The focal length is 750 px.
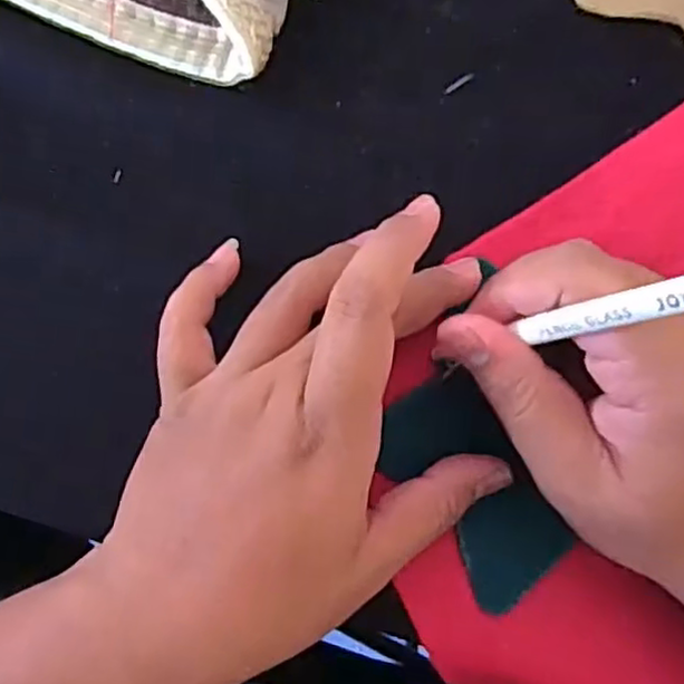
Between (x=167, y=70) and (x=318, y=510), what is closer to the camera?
(x=318, y=510)

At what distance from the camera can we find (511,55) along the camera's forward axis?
304mm

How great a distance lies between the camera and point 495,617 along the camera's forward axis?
275mm

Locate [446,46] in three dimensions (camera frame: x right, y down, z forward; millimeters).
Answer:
(38, -113, 300)

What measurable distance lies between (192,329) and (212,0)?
114 mm

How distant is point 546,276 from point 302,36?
13.7 cm

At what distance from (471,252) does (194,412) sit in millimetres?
118

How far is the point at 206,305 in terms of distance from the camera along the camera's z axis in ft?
0.847

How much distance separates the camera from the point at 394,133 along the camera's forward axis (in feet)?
0.964

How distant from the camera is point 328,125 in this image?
0.288 meters

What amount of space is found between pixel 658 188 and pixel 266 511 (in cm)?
18.0

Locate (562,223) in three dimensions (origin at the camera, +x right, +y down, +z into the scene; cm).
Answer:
(7.7, -4.2, 28.3)

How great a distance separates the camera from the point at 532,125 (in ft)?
0.998

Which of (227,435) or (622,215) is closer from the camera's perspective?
(227,435)

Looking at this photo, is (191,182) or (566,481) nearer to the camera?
(566,481)

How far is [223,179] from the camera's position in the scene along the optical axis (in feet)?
0.912

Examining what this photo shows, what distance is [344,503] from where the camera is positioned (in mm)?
225

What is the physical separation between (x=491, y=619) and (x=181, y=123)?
21.6 centimetres

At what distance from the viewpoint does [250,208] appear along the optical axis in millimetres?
278

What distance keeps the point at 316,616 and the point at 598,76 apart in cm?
22.8

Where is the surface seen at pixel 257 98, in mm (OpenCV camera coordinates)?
(-33, -91, 283)
